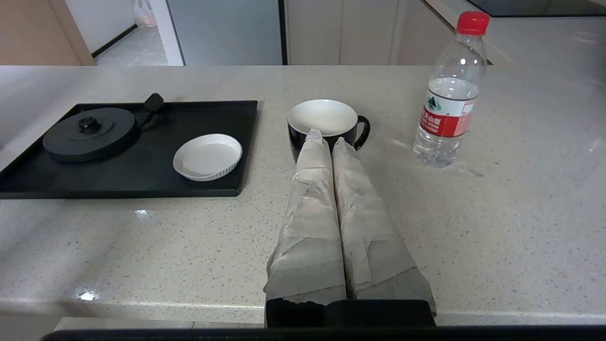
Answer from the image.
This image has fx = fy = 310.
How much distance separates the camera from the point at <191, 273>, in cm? About 33.8 centimetres.
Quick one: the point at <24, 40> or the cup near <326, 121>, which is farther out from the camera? My answer is the point at <24, 40>.
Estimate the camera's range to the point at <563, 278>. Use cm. I'd say 33.0 centimetres.
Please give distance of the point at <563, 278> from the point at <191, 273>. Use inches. 15.8 inches
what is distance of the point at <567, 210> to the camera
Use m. Approximately 0.394 metres.
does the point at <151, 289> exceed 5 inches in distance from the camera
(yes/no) Yes
